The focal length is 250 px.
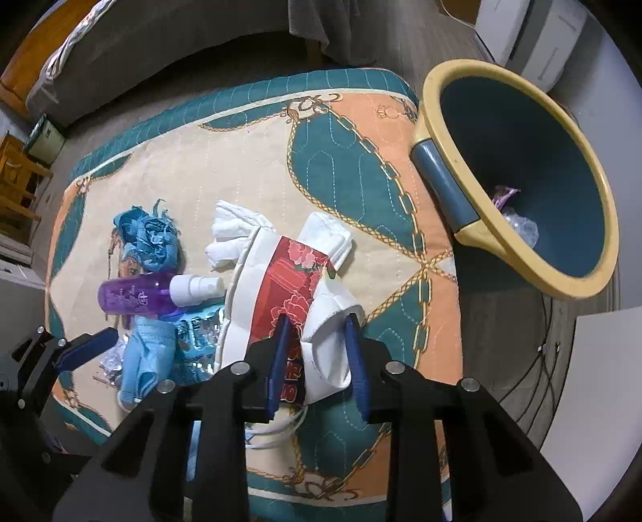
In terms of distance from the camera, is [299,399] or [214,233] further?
[214,233]

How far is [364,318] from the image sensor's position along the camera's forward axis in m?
0.138

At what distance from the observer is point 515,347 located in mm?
324

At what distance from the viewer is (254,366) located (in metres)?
0.079

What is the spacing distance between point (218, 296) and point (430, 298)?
13.5 centimetres

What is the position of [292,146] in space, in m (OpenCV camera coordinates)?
(-0.020, -0.092, 0.180)

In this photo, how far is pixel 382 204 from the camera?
15.6 cm

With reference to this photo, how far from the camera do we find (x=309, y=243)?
152 mm

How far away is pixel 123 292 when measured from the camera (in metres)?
0.144

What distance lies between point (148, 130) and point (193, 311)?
0.745 feet

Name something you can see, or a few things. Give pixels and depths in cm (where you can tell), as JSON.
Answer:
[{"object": "purple wrapper", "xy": [502, 197], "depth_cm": 28.5}, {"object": "yellow-rimmed bin", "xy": [518, 169], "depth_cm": 25.3}, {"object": "bed", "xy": [161, 52]}, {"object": "white mask", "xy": [329, 333], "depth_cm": 11.3}, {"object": "bag", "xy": [281, 281], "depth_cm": 13.0}, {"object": "white appliance", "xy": [538, 48]}]

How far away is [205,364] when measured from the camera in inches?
5.73

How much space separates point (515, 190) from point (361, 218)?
0.999 feet

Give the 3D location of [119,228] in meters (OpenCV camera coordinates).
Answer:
(-0.163, -0.028, 0.153)

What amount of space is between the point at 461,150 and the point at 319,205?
0.895 ft

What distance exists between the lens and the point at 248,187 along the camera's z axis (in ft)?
0.589

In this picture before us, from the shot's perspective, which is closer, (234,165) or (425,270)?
(425,270)
